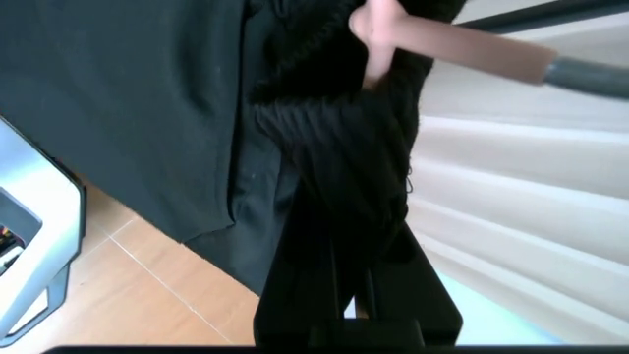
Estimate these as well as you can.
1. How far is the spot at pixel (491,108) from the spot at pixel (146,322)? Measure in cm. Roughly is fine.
120 centimeters
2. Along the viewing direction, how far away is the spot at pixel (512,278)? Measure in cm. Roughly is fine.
92 centimeters
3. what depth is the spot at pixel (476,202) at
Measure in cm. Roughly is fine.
82 centimeters
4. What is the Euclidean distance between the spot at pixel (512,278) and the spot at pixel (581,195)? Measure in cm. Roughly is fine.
46 centimeters
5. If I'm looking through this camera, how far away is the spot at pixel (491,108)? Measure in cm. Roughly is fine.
59 centimeters
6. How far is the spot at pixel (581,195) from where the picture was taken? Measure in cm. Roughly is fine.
56 centimeters
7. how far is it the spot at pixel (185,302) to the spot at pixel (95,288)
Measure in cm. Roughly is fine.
29 centimeters
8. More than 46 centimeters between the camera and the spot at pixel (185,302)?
Yes
